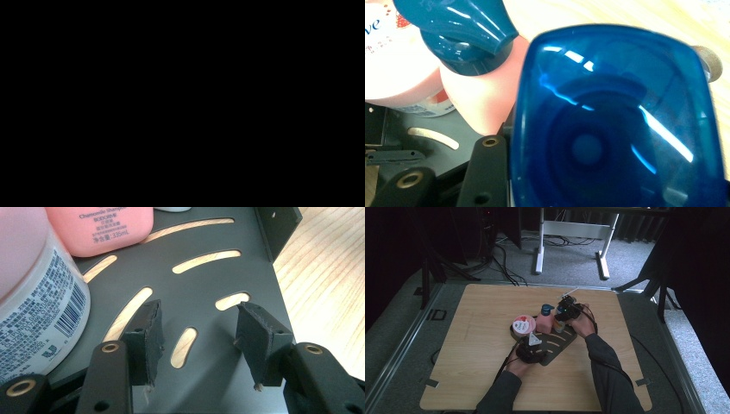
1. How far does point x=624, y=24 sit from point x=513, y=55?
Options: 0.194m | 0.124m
0.194m
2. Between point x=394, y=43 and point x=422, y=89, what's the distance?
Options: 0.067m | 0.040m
0.040m
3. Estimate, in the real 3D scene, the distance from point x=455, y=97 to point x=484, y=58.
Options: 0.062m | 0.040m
0.040m
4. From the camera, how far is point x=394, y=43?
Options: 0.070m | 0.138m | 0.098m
0.138m
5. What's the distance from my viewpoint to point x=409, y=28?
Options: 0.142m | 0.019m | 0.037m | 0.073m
0.142m
